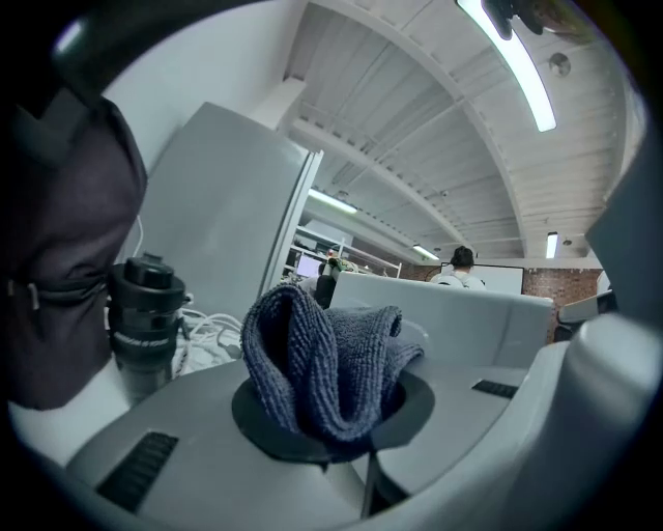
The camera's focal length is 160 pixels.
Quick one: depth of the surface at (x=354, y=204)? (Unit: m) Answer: 3.76 m
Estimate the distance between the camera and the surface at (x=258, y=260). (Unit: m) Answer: 0.53 m
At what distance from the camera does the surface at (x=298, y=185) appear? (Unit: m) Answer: 0.57 m
